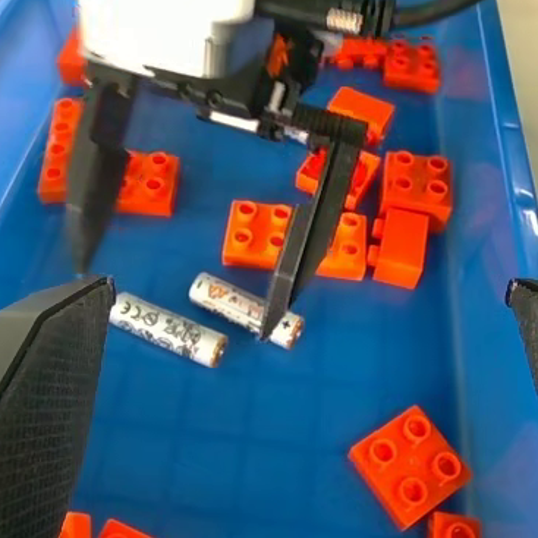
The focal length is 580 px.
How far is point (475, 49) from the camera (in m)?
0.253
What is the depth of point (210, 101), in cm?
18.9
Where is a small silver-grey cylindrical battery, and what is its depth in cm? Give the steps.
Location: (134, 315)
Edges: (160, 347), (174, 314)
Size in pixels = sqrt((174 - 160)^2 + (347 - 314)^2) = 36 px
Actual size: about 1.3 cm
Depth = focal length * actual size / size in pixels = 580 * 1.3 / 36 = 20.9 cm
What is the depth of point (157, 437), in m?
0.204
